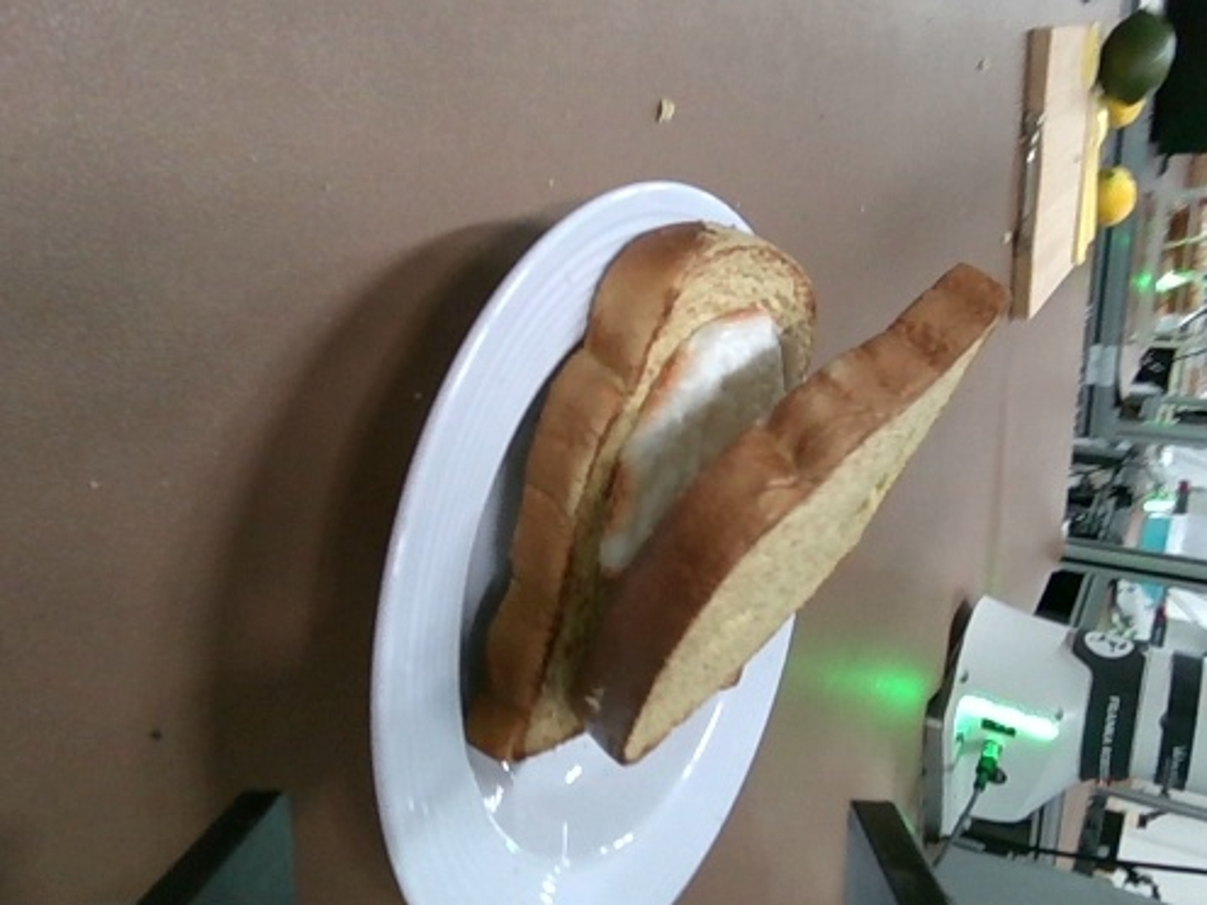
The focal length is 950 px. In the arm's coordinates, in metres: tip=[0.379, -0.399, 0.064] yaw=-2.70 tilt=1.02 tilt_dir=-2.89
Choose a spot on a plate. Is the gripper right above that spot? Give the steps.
Plate: at (543, 862)
Where the gripper would land: (402, 786)
Gap right in the image ~ 0.056 m
Gap up in the image ~ -0.054 m
Image right, in the arm's axes = (cos(yaw), sin(yaw)) = (cos(-2.70), sin(-2.70)) = (-0.904, -0.427)
Image up, in the arm's axes = (-sin(yaw), cos(yaw)) = (0.427, -0.904)
Move = gap right * image right + gap up * image up = 0.056 * (-0.904, -0.427) + (-0.054) * (0.427, -0.904) = (-0.074, 0.025) m
Target = tip + move = (0.379, -0.399) + (-0.074, 0.025) = (0.305, -0.374) m
Length of the move = sqrt((-0.074)**2 + 0.025**2) = 0.078 m
Lined up (within 0.02 m)? 0.078 >= 0.02, so no
